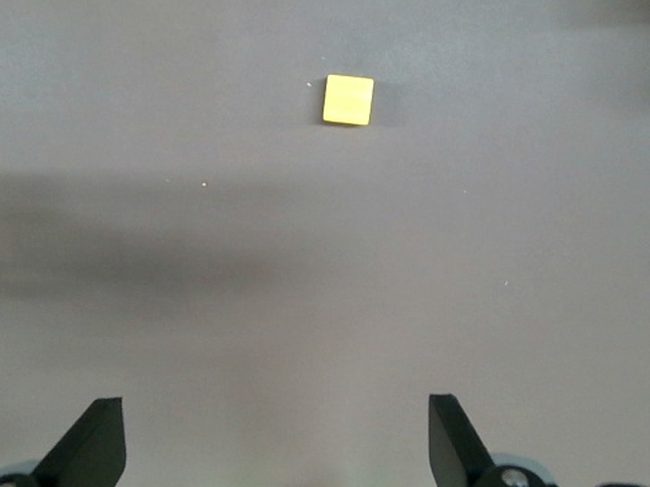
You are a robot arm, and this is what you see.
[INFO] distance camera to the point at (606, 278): 65.7 centimeters
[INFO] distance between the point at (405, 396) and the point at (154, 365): 33.7 centimeters
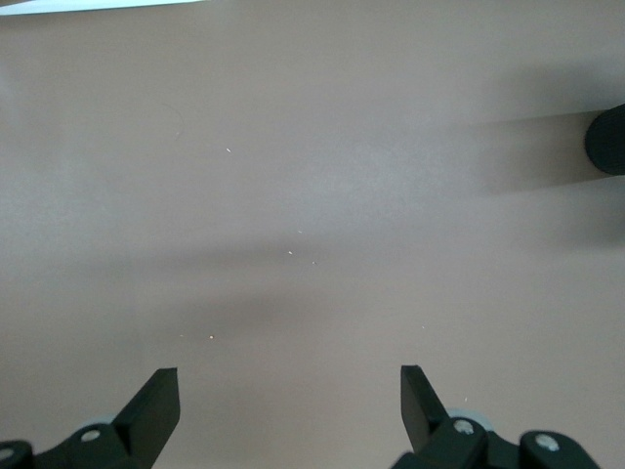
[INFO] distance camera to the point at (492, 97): 53.8 centimeters
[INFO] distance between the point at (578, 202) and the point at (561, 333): 19.6 centimeters
